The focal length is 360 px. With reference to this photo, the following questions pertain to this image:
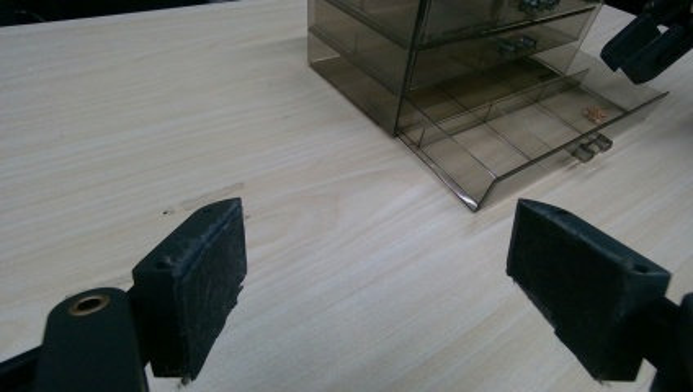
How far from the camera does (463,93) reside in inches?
12.79

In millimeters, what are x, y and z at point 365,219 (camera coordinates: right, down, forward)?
(11, 14, 220)

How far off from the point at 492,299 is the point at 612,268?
0.445ft

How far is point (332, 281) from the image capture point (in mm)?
190

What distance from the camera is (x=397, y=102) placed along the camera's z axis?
25.4 centimetres

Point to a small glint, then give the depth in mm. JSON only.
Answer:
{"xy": [595, 115], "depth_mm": 321}

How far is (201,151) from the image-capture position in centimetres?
24.8

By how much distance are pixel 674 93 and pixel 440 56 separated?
11.78 inches

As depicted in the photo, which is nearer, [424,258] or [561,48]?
[424,258]

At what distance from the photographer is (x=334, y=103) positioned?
0.981 feet

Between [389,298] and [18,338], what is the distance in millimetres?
172

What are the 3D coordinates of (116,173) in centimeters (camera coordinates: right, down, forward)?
(-14.8, -1.4, 22.7)

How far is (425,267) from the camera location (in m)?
0.201

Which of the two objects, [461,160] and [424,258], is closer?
[424,258]

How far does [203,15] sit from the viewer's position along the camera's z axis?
390 mm

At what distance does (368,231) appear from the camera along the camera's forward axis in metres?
0.215

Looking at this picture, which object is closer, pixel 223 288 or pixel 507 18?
pixel 223 288

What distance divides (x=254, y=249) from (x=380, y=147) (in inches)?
4.77
